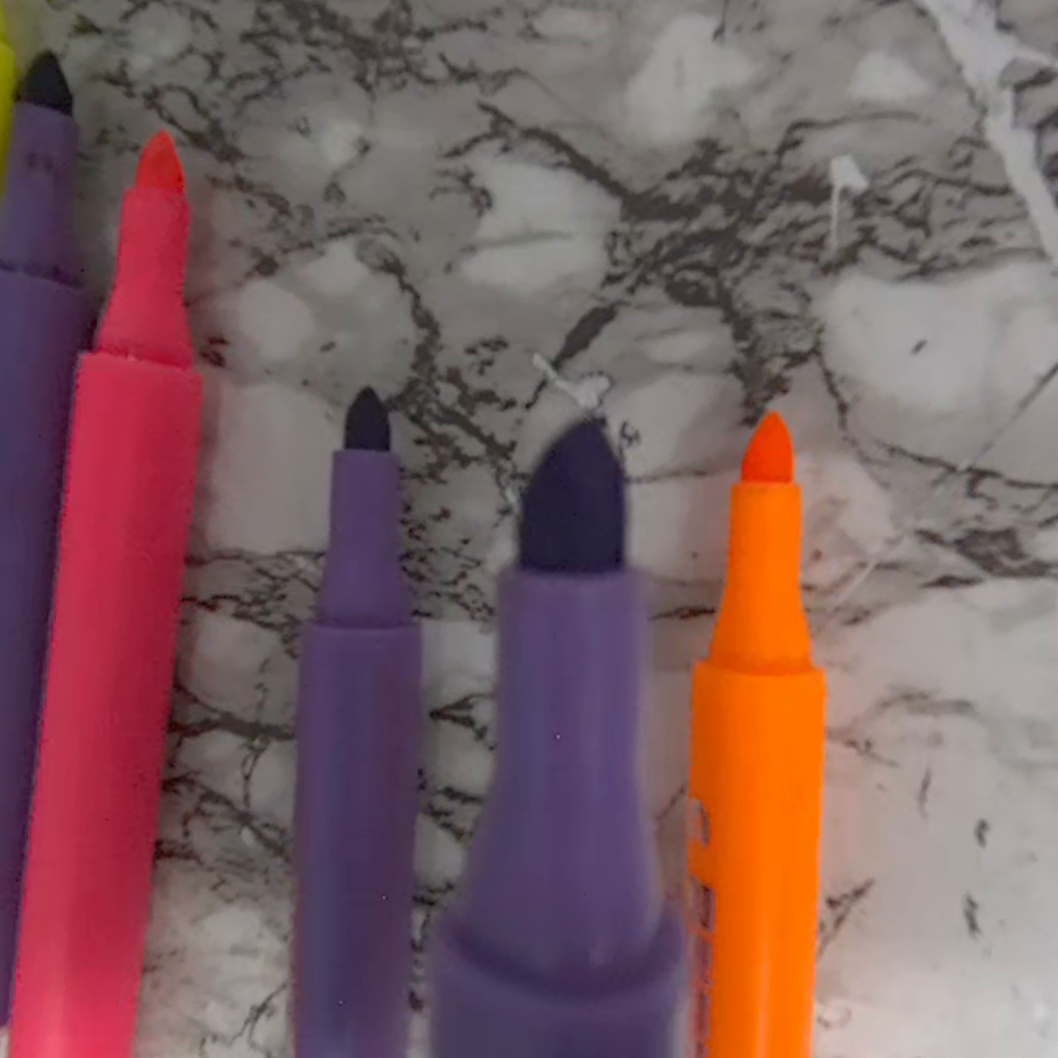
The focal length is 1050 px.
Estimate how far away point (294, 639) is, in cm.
13.9
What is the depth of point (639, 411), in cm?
12.8
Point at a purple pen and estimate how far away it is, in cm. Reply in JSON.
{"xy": [22, 344], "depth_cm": 13.0}
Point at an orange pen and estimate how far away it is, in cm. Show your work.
Location: (763, 696)
Edges: (696, 887), (819, 890)
Size in pixels = √((819 − 696)² + (890 − 887)²) = 123 px
Physical size ≈ 1.4 cm
Distance = focal length × physical size ÷ size in pixels = 1050 × 1.4 ÷ 123 = 12.0 cm
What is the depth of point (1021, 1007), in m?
0.123
